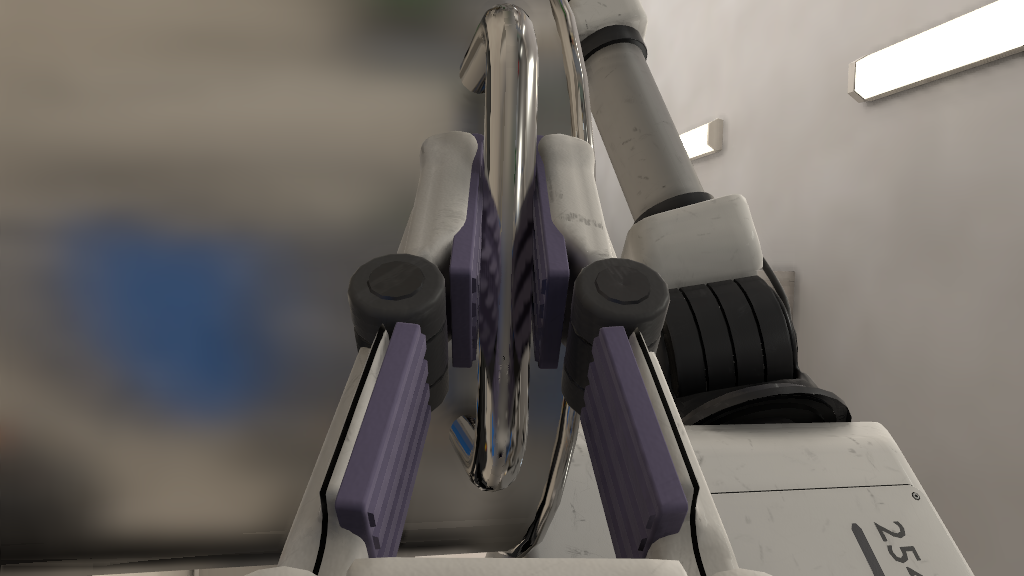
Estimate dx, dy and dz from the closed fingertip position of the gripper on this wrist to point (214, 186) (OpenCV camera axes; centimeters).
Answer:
(-6.6, -1.0, 1.6)

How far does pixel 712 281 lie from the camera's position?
1.626 ft

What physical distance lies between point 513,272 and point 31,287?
0.348 ft

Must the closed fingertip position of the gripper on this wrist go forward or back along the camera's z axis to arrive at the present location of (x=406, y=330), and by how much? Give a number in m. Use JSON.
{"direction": "back", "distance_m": 0.040}

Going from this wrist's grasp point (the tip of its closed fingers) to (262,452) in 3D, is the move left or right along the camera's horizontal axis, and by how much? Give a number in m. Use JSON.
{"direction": "left", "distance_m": 0.061}

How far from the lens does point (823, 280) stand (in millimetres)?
2849

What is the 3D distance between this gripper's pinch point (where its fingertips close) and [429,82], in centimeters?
5.5

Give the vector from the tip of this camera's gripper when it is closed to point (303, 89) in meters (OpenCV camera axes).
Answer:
(-0.049, -0.035, 0.025)

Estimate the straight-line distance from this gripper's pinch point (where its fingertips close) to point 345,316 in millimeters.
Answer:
49

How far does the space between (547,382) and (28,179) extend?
0.126 m

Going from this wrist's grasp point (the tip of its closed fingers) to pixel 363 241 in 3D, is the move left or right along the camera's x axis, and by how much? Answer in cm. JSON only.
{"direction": "left", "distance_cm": 3.4}

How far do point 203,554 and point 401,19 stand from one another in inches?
6.32

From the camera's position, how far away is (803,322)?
2969 mm

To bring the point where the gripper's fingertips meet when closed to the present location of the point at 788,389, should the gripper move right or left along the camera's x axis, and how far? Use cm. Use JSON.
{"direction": "right", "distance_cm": 16.9}

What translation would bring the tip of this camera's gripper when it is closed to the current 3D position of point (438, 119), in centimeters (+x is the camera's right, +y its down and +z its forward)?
(-1.7, -2.9, 3.1)

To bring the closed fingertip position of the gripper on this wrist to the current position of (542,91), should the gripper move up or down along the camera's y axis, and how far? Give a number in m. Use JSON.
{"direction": "up", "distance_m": 0.038}

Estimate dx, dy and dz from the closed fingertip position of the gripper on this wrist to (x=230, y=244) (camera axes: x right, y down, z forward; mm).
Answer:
(-63, 4, 15)

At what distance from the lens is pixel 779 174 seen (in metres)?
3.174

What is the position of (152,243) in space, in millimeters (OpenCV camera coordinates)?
(-80, -10, 148)

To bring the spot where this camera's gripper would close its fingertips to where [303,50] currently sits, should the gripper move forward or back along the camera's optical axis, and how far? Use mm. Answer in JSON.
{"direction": "forward", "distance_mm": 30}
